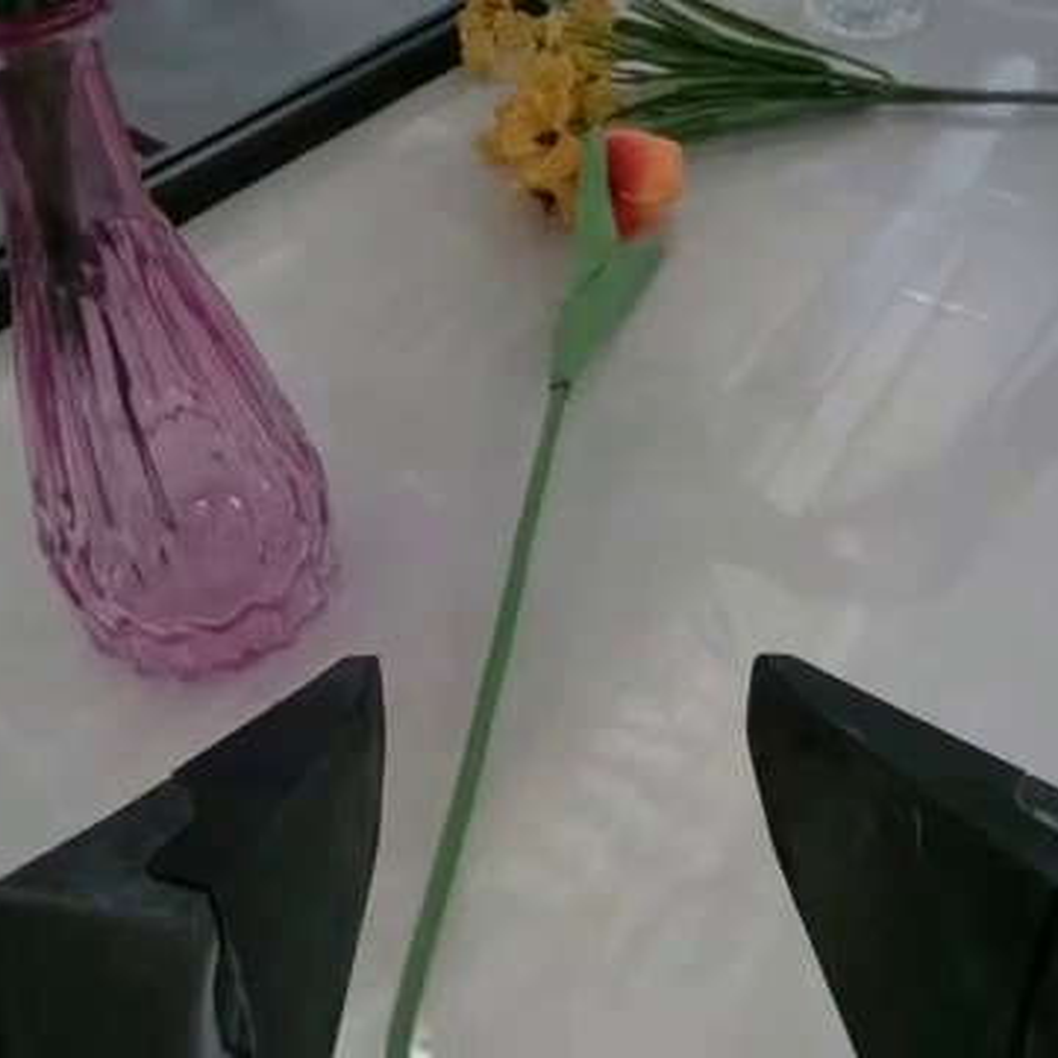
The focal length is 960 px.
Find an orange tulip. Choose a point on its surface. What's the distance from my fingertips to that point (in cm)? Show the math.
Where the fingertips would meet: at (567, 705), depth: about 11.0 cm
Orange tulip: at (645, 171), depth: about 33.8 cm
Forward = object depth - fingertip depth = 33.8 - 11.0 = 22.8 cm
Right of the fingertips: about 4.9 cm
Down from the fingertips: about -15.0 cm
Distance = sqrt(forward^2 + right^2 + down^2) = sqrt(22.8^2 + 4.9^2 + (-15.0)^2) = 27.7 cm
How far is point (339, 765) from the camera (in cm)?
8.4
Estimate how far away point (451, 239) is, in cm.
35.7
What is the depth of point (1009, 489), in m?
0.268
